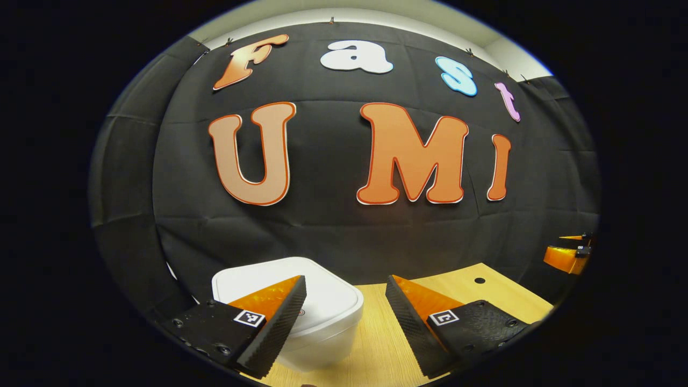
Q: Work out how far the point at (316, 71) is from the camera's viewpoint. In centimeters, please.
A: About 36.3 centimeters
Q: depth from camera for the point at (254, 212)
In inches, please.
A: About 17.9 inches
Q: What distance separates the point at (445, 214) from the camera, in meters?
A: About 0.484 meters
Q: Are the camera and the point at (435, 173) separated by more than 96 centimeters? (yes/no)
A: No
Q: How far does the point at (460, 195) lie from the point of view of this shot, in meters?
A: About 0.456 meters
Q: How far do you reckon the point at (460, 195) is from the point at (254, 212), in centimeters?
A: About 63.4 centimeters
